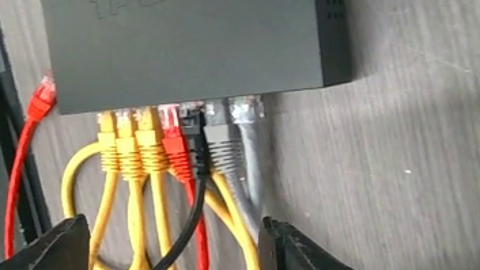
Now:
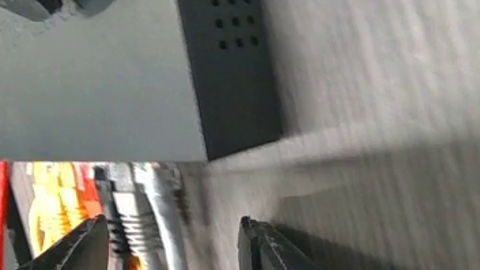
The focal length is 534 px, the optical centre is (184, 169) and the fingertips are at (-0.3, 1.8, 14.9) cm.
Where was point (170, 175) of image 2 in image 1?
[258, 109]
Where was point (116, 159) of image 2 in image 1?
[217, 97]
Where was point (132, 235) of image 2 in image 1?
[220, 157]
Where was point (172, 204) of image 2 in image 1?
[260, 128]
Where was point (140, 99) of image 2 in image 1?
[261, 47]
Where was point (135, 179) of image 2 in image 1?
[228, 113]
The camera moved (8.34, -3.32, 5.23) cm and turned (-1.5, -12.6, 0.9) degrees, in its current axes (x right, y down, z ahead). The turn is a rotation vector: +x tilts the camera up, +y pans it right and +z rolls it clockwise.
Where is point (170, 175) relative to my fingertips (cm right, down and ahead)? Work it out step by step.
Match in image 1: (258, 109)
Lens distortion: small
Corrected for the turn = (258, 109) rotated by (1.5, 12.6, -0.9) degrees = (383, 89)
Disparity in x = 383 − 170 = 213 px
Pixels from centre = 383 − 184 = 199 px
Depth = (focal length × move right − pixels from centre × move ahead) / disparity = (534 × 8.34 − 199 × 5.23) / 213 = (4453.56 − 1040.77) / 213 = 3412.79 / 213 = 16.0 cm
Right of the camera = (x − centre x) × depth / focal length = (170 − 184) × 16.0 / 534 = -0.4 cm
Down from the camera = (y − centre y) × depth / focal length = (175 − 169) × 16.0 / 534 = 0.2 cm
Offset = (right, down, depth) − fingertips = (-0.4, 0.2, 16.0) − (-0.3, 1.8, 14.9) = (-0.1, -1.6, 1.1) cm
Between the fingers? no
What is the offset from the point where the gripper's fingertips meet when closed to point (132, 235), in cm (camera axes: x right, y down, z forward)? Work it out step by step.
Match in image 1: (220, 157)
Lens distortion: small
Corrected for the turn = (220, 157) rotated by (1.5, 12.6, -0.9) degrees = (342, 141)
Disparity in x = 342 − 132 = 210 px
Pixels from centre = 342 − 184 = 158 px
Depth = (focal length × move right − pixels from centre × move ahead) / disparity = (534 × 8.34 − 158 × 5.23) / 210 = (4453.56 − 826.34) / 210 = 3627.22 / 210 = 17.3 cm
Right of the camera = (x − centre x) × depth / focal length = (132 − 184) × 17.3 / 534 = -1.7 cm
Down from the camera = (y − centre y) × depth / focal length = (235 − 169) × 17.3 / 534 = 2.1 cm
Offset = (right, down, depth) − fingertips = (-1.7, 2.1, 17.3) − (-0.3, 1.8, 14.9) = (-1.4, 0.3, 2.4) cm
Between the fingers? no
